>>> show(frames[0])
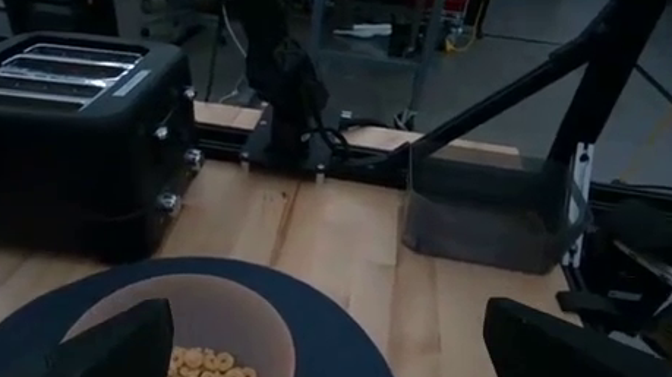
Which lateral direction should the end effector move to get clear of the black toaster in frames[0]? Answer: right
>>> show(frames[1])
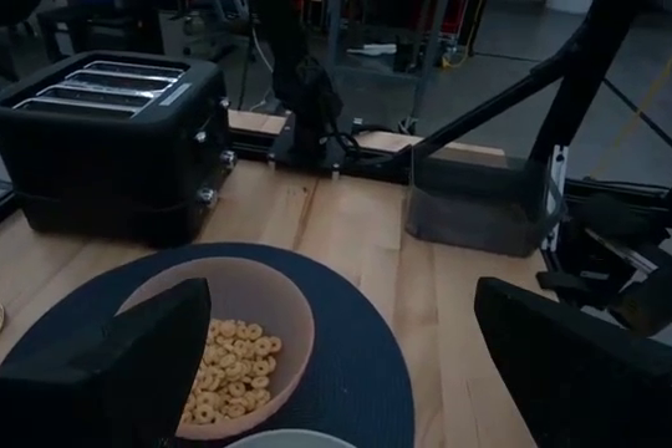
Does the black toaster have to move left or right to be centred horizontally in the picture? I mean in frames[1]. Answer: right
